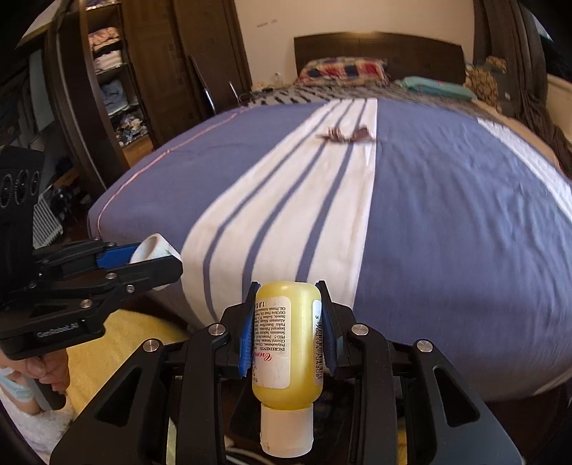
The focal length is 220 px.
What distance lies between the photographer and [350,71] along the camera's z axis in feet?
3.801

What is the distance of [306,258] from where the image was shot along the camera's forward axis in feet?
0.601

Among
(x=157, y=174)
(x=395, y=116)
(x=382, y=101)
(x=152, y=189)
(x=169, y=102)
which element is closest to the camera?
(x=152, y=189)

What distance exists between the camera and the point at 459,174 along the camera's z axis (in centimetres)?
22.8

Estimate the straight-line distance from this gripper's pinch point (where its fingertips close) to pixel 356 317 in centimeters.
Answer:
6.4

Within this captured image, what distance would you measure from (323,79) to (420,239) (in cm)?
156.7

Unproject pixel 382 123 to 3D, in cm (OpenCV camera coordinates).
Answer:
(23.2, -26.6, 43.9)

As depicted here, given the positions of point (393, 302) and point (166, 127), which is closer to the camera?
point (393, 302)

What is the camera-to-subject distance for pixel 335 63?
1191 millimetres

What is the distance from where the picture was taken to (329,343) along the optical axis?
74 millimetres

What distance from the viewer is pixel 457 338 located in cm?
11.8

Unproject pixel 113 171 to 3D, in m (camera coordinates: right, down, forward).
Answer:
(-1.137, -0.425, 1.089)

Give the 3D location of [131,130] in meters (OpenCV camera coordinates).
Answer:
(-1.086, -0.744, 1.141)

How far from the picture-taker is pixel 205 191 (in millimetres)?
313

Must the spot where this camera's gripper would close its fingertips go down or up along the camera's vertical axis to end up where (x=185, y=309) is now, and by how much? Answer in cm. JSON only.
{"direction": "down", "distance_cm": 6.5}

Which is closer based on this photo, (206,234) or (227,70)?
(206,234)

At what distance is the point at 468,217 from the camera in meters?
0.168

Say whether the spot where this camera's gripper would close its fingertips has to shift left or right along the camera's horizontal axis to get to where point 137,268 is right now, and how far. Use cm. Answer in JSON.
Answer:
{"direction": "left", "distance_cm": 8.9}

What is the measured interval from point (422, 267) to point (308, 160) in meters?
0.240

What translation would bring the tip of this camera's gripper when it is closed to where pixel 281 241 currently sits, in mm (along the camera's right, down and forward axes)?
(-5, -31, 71)

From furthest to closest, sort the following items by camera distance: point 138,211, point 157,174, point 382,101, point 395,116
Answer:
point 382,101
point 395,116
point 157,174
point 138,211

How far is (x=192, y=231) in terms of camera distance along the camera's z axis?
9.64 inches

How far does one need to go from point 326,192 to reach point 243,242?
110 mm

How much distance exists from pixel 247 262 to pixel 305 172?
0.524 feet

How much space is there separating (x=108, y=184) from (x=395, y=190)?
1887 mm

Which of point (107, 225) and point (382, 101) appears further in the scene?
point (382, 101)

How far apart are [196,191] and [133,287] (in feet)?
0.784
